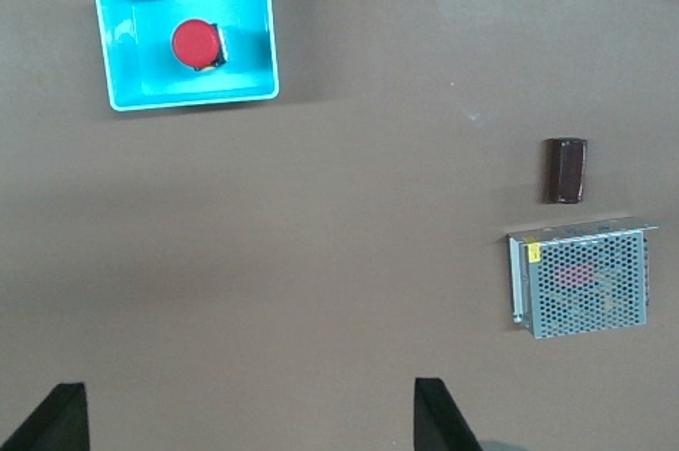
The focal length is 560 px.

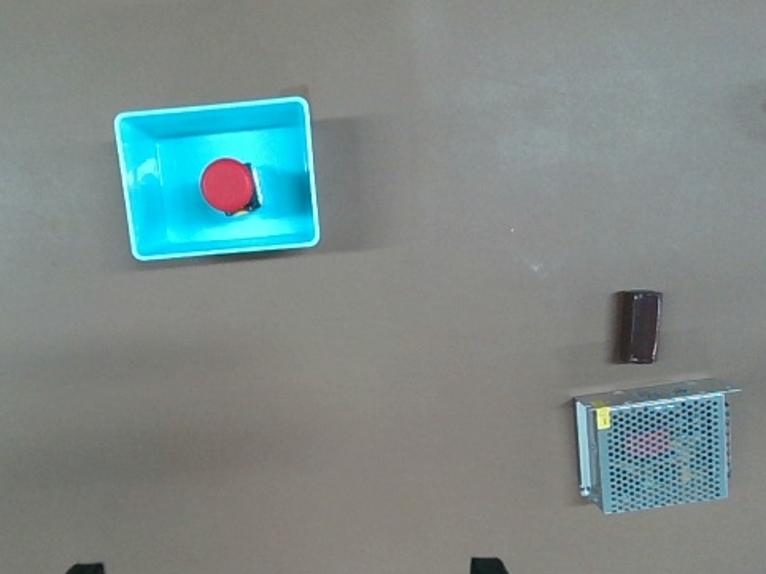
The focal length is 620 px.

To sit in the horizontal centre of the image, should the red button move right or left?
right

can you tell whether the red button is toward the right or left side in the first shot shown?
left

